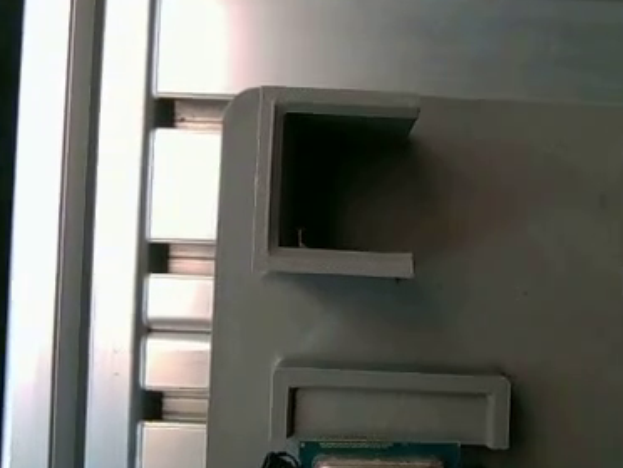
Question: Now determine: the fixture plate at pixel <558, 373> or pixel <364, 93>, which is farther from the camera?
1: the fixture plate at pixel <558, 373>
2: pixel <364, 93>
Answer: 1

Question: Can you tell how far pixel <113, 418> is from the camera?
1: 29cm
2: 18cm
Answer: 2

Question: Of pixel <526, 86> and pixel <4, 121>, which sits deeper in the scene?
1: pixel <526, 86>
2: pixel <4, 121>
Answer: 2

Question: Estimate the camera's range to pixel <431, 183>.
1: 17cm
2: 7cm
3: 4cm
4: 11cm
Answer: 1

